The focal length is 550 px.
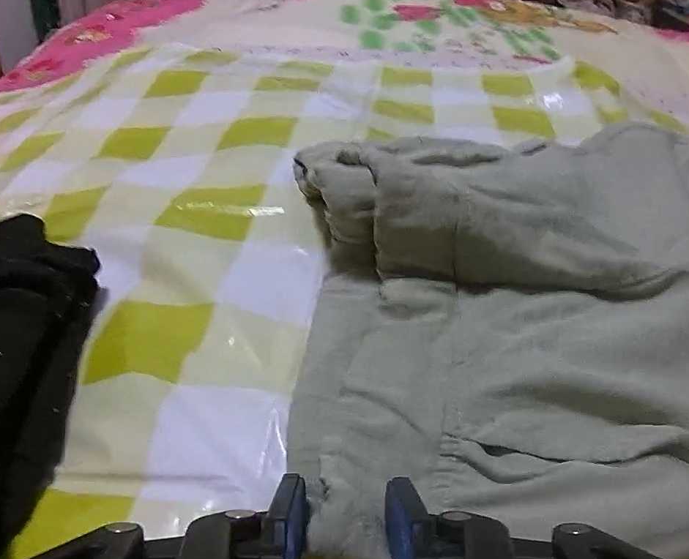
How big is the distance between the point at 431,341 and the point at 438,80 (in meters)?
0.431

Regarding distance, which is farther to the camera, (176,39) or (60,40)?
(60,40)

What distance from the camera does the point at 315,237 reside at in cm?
29.6

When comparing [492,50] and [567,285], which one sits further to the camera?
[492,50]

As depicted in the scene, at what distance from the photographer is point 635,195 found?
0.321m

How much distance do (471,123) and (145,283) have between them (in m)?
0.324

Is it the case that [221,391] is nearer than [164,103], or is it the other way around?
[221,391]

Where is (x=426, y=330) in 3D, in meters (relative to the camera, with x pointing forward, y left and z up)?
(0.218, -0.033, -0.020)

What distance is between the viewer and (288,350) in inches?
9.06

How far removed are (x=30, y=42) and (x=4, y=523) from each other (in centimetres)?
252.2

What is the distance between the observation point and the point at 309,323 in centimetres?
24.3

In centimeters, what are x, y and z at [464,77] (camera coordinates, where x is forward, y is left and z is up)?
(57.4, -13.2, 22.9)

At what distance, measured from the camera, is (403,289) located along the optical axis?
0.770ft

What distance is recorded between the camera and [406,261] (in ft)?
0.798

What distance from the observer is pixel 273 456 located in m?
0.183

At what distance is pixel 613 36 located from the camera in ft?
2.797

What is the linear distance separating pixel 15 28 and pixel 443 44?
82.67 inches

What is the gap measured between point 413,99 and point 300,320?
344mm

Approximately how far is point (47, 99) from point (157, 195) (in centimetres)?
36.7

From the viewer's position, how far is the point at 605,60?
0.720 m

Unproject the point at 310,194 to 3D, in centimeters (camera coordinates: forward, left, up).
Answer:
(32.1, 2.0, 5.0)

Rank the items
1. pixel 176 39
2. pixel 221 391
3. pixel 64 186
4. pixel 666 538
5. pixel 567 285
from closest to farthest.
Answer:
pixel 666 538
pixel 221 391
pixel 567 285
pixel 64 186
pixel 176 39

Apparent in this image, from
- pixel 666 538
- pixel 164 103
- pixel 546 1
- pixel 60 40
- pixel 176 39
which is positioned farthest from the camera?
pixel 546 1
